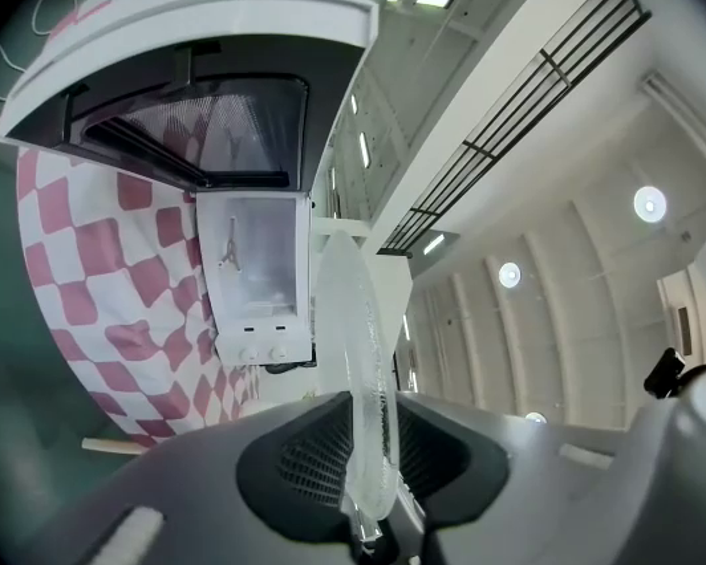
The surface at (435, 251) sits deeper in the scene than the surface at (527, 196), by 2.02 metres.
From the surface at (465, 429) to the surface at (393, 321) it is 4.00 metres.
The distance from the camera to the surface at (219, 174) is 0.30 metres.
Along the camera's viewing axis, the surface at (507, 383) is 3.81 metres out.
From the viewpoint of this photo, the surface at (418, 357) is 6.19 metres away.
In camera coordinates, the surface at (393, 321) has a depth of 3.92 metres.
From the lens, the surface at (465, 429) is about 0.06 metres away.
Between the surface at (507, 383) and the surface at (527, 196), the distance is 4.34 metres.
